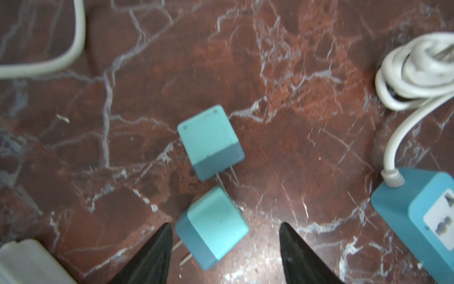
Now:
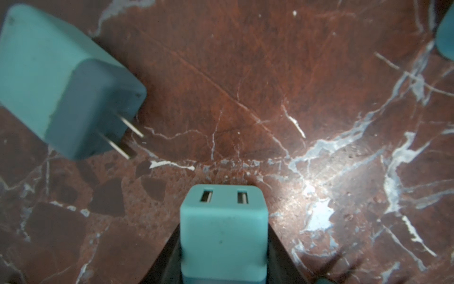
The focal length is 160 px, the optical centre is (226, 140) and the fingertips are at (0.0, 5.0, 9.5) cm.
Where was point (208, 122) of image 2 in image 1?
[262, 187]
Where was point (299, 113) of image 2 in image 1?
[309, 203]
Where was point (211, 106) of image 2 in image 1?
[267, 179]
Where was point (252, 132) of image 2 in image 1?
[283, 203]
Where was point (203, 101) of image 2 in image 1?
[265, 175]
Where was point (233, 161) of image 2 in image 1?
[267, 215]
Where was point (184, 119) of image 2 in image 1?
[251, 179]
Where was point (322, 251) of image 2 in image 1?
out of view
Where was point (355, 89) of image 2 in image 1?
[336, 204]
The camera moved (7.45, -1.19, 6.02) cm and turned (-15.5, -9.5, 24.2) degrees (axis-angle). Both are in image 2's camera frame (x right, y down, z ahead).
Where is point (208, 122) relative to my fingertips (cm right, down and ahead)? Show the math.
In image 1: (262, 187)
Lens distortion: small
Without the rotation = (262, 187) rotated by (15.5, 9.5, -24.2) degrees = (297, 120)
Shift in x = 297 - 208 = 89 px
Pixels from centre = 297 - 226 = 71 px
Depth = (focal length * move right - pixels from centre * move ahead) / shift = (160 * 7.45 - 71 * 6.02) / 89 = (1192 - 427.42) / 89 = 764.58 / 89 = 8.6 cm
Right of the camera = (x - centre x) * depth / focal length = (208 - 226) * 8.6 / 160 = -1.0 cm
Down from the camera = (y - centre y) * depth / focal length = (122 - 140) * 8.6 / 160 = -1.0 cm
Offset = (right, down, depth) - fingertips = (-1.0, -1.0, 8.6) - (0.0, 5.0, 9.5) = (-1.0, -6.0, -0.9) cm
Between the fingers? no
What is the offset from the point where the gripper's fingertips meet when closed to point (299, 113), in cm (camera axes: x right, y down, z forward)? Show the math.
In image 1: (309, 203)
Lens distortion: small
Without the rotation = (309, 203) rotated by (15.5, 9.5, -24.2) degrees = (353, 115)
Shift in x = 353 - 299 = 54 px
Pixels from centre = 353 - 226 = 127 px
Depth = (focal length * move right - pixels from centre * move ahead) / shift = (160 * 7.45 - 127 * 6.02) / 54 = (1192 - 764.54) / 54 = 427.46 / 54 = 7.9 cm
Right of the camera = (x - centre x) * depth / focal length = (299 - 226) * 7.9 / 160 = 3.6 cm
Down from the camera = (y - centre y) * depth / focal length = (113 - 140) * 7.9 / 160 = -1.3 cm
Offset = (right, down, depth) - fingertips = (3.6, -1.3, 7.9) - (0.0, 5.0, 9.5) = (3.6, -6.3, -1.6) cm
Between the fingers? no
